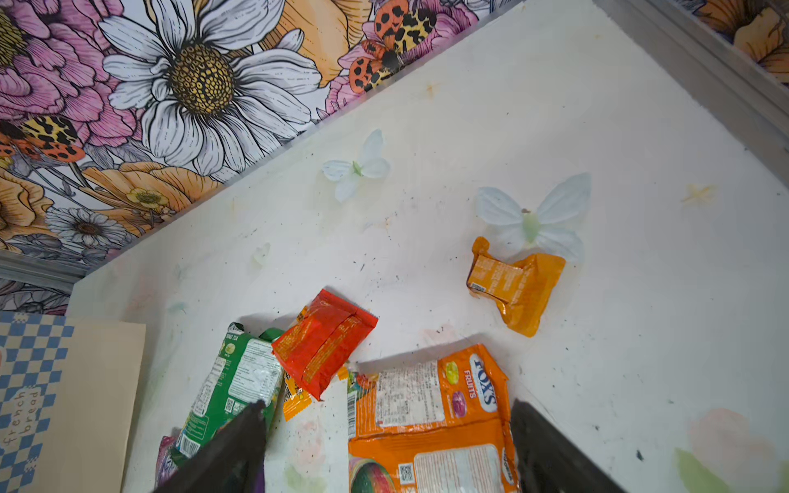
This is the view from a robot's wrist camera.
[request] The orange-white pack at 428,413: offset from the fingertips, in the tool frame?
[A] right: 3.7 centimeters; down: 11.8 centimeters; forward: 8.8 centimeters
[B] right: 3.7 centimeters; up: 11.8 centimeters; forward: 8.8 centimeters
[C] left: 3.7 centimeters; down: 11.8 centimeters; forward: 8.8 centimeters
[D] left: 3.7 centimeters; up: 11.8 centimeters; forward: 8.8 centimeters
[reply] [A]
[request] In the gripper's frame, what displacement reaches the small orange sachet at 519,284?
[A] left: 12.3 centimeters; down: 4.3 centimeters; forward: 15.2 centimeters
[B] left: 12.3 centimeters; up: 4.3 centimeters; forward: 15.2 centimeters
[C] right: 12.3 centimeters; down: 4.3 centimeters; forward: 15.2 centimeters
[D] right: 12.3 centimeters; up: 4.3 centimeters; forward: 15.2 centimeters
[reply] [C]
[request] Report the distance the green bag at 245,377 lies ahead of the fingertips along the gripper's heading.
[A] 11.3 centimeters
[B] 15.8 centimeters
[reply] [B]
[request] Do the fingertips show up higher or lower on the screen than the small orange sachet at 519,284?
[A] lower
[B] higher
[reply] [A]
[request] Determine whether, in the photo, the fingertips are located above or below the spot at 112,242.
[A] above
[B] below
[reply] [B]
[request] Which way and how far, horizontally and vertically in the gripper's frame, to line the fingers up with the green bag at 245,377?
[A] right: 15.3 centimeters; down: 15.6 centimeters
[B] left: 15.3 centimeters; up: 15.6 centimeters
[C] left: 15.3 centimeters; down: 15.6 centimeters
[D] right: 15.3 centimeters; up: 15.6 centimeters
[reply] [C]
